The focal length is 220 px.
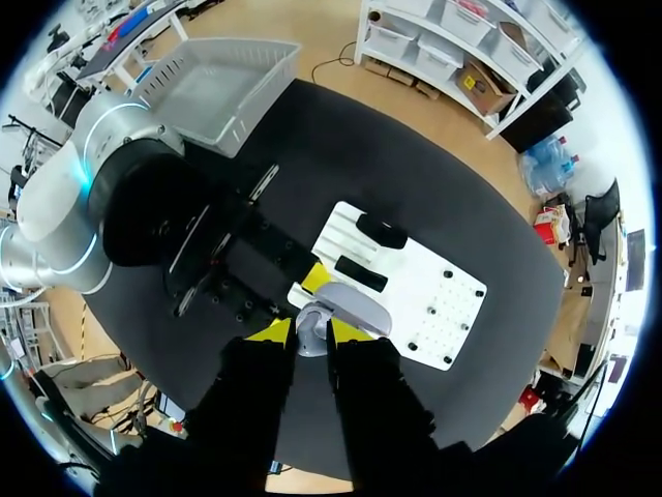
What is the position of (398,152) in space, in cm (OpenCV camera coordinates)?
(13.0, -14.5, 31.9)

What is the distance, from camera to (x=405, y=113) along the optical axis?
1154mm

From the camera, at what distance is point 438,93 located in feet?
3.67

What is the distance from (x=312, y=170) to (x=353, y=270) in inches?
6.22

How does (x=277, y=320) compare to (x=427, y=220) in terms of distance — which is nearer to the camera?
(x=277, y=320)

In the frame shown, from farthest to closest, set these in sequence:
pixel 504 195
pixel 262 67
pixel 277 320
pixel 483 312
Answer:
pixel 504 195
pixel 262 67
pixel 483 312
pixel 277 320

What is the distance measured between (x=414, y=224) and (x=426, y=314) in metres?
0.14

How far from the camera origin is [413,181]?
0.31 m

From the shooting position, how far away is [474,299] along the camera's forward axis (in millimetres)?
286

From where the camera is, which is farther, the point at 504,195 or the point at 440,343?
the point at 504,195

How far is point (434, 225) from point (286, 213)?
22.7cm

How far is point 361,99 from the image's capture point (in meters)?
1.16

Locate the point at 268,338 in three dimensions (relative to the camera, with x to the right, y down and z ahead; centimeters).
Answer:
(-2.1, 4.1, 8.4)

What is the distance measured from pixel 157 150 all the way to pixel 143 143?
1.3 cm

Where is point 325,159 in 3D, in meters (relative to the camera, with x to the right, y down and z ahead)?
(0.010, -0.124, 0.316)

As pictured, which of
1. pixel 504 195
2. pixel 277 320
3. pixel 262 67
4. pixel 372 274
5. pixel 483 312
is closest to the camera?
pixel 277 320

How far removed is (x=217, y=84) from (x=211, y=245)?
1.390 ft

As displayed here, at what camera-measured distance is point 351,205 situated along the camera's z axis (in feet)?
1.01

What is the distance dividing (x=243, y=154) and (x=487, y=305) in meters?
0.49

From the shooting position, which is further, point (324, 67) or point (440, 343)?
point (324, 67)

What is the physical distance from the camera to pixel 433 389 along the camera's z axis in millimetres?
272

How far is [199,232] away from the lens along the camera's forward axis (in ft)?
0.42

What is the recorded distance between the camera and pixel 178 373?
0.899ft
